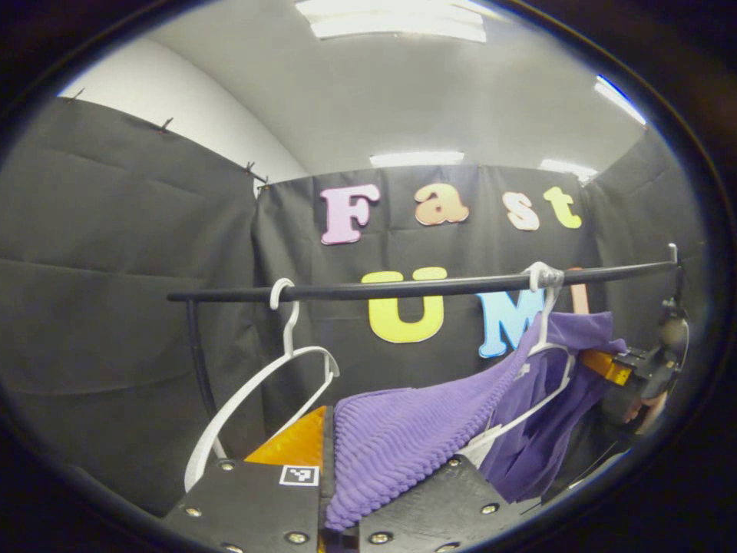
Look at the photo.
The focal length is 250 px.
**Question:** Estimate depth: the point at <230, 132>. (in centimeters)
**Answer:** 122.5

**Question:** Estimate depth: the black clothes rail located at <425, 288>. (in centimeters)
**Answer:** 29.9

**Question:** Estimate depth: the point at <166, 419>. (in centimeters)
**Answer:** 47.5

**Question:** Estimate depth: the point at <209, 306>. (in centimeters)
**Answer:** 79.2

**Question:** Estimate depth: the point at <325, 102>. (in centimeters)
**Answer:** 154.5

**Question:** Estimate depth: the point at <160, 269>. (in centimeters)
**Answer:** 64.4

